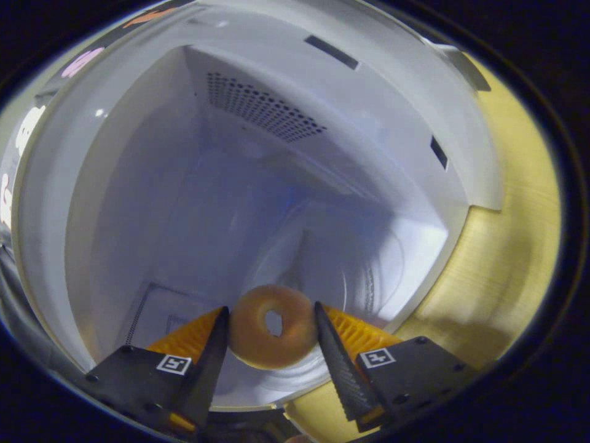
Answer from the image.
Which of the point at (413, 232) or the point at (215, 331) is the shorter distance from the camera?
1: the point at (215, 331)
2: the point at (413, 232)
=> 1
How far from the camera would you say the point at (409, 139) is?
1: 3.9 centimetres
2: 2.0 centimetres
3: 7.7 centimetres
=> 3
Does the point at (367, 106) or the point at (283, 339) sit farther from the camera?
1: the point at (283, 339)
2: the point at (367, 106)
=> 1
What's the camera's distance to the point at (304, 306)?
1: 12.8 centimetres
2: 5.9 centimetres
=> 1
Please tell me the depth of the point at (335, 115) as seen from the camera.
1: 6.9 centimetres
2: 3.6 centimetres
=> 1
Please estimate how far the point at (409, 139) lies from the point at (413, 232).
1: 49.7 centimetres
2: 8.2 centimetres
3: 15.0 centimetres
4: 27.3 centimetres
=> 2
How far off is the point at (304, 306) from the point at (215, 331)?
1: 4.0 centimetres
2: 1.6 centimetres
3: 6.4 centimetres
4: 2.5 centimetres
=> 3
The point at (367, 106) to the point at (283, 339), how far?
1: 22.2 centimetres
2: 33.4 centimetres
3: 9.8 centimetres
4: 14.8 centimetres
=> 4
